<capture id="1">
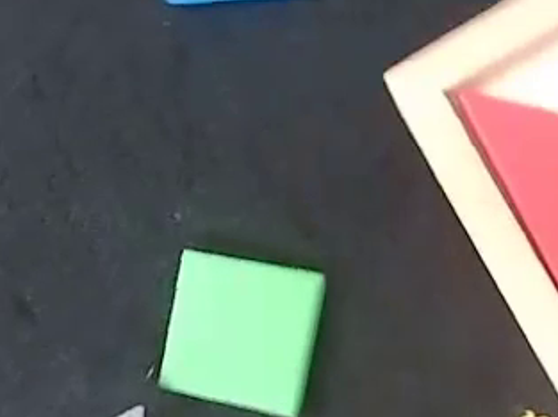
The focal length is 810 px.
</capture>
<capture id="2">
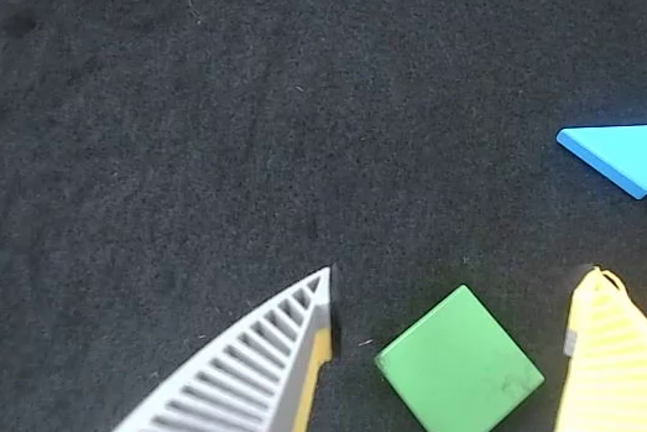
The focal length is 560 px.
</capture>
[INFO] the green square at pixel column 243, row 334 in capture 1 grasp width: 1.4 inches
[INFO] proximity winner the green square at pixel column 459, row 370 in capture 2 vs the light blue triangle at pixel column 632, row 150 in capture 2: The green square
